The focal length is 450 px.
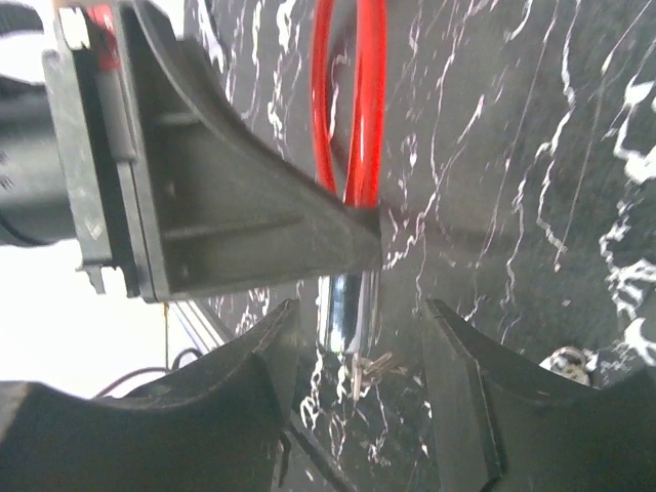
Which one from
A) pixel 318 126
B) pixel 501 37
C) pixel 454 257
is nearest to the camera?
pixel 501 37

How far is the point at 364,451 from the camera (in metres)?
0.361

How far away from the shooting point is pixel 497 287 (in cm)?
23.9

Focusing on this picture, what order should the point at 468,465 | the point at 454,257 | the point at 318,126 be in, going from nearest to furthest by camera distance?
the point at 468,465, the point at 454,257, the point at 318,126

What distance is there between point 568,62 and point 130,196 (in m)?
0.192

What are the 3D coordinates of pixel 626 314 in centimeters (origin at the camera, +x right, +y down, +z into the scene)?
(13.2, 3.0, 18.4)

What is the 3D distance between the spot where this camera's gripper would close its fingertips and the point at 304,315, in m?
0.270

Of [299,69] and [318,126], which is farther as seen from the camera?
[299,69]

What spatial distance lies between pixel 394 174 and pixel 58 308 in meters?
0.621

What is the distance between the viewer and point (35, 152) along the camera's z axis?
160 millimetres

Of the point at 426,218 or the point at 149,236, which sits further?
the point at 426,218

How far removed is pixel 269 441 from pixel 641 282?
0.555ft

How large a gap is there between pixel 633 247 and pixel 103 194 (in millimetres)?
207

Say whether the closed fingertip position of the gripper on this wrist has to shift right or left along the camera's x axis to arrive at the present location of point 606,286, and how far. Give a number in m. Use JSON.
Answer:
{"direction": "right", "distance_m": 0.115}

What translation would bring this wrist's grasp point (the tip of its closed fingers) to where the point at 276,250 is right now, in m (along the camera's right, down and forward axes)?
(-0.031, -0.019, 0.021)

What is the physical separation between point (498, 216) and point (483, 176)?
0.024 meters

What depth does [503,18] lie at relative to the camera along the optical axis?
21.9cm

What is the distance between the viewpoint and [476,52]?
0.234 meters

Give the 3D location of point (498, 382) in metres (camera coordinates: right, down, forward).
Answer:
(0.029, 0.023, 0.072)

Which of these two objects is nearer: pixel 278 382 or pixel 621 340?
pixel 278 382

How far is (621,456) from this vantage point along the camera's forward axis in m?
0.038

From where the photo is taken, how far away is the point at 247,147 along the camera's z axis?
16.0 centimetres

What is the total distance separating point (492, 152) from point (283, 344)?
170 millimetres

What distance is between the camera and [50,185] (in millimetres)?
162

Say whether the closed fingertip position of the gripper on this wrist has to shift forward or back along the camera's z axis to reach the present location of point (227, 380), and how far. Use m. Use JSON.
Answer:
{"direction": "back", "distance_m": 0.068}

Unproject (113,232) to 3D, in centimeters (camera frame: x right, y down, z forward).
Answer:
(-7.0, -0.5, 15.3)

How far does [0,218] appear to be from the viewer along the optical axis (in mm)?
168
